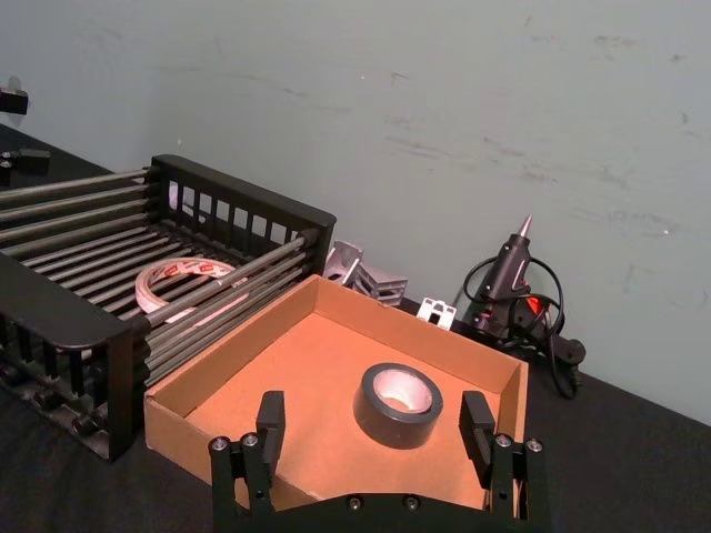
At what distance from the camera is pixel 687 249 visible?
38.1 centimetres

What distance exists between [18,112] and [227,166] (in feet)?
0.76

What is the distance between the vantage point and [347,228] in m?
0.51

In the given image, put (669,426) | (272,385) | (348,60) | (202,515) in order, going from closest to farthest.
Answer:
(202,515) < (272,385) < (669,426) < (348,60)

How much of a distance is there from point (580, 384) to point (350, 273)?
0.837 ft

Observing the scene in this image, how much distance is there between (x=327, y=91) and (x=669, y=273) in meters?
0.38

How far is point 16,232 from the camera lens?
1.133ft

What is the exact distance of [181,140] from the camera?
0.58 m

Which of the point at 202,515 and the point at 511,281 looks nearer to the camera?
the point at 202,515

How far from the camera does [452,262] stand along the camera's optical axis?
18.56 inches

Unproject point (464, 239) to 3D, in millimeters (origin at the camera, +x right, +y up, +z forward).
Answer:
(112, 35, 458)

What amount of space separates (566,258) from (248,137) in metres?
0.39

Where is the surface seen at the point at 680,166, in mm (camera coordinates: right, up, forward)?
(272, 91, 366)

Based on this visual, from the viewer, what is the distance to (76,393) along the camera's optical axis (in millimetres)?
249

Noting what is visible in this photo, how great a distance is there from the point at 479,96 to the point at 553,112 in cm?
6.9

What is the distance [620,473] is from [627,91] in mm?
308

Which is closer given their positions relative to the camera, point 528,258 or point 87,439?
point 87,439

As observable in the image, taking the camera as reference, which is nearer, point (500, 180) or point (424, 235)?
point (500, 180)

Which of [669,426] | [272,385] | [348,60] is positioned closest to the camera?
[272,385]

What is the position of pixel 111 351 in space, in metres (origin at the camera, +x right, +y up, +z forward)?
(-0.119, -0.038, 0.209)

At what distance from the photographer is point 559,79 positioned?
1.254ft

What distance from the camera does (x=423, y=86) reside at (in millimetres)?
430

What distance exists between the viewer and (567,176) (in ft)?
1.32
